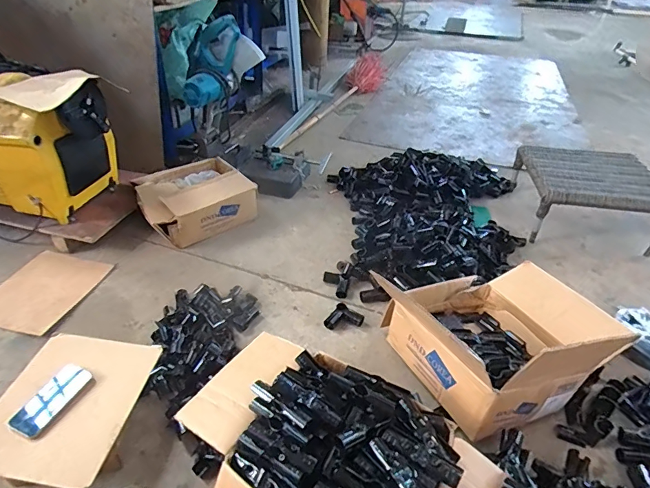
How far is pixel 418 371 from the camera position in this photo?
0.991 metres

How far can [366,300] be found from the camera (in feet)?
4.007

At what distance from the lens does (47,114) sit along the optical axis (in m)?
1.087

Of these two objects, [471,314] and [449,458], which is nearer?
[449,458]

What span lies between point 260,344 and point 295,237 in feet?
1.941

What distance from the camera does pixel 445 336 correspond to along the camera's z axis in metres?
0.902

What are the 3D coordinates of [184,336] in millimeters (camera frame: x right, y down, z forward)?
(-349, 228, 1016)

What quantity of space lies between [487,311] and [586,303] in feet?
0.738

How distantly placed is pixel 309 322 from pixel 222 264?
1.115 feet

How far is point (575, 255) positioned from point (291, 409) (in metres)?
1.208

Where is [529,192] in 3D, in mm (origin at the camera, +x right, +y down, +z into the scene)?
(856, -216, 1805)

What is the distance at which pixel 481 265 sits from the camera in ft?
4.194

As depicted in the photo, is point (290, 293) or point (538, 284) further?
point (290, 293)

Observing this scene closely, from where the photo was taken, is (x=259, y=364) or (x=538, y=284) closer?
(x=259, y=364)

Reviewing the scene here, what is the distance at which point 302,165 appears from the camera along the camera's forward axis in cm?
172.0

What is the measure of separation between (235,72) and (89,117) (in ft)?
1.999

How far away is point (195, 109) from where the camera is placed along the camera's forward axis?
1.678 meters

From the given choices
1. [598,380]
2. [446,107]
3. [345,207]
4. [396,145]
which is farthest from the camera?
[446,107]

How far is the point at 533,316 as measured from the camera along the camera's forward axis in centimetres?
106.9

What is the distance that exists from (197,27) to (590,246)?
70.65 inches

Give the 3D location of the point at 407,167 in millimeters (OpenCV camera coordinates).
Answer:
(324, -306, 1681)

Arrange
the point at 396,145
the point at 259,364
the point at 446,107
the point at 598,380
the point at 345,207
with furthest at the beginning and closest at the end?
1. the point at 446,107
2. the point at 396,145
3. the point at 345,207
4. the point at 598,380
5. the point at 259,364

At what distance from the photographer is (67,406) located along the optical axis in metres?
0.782
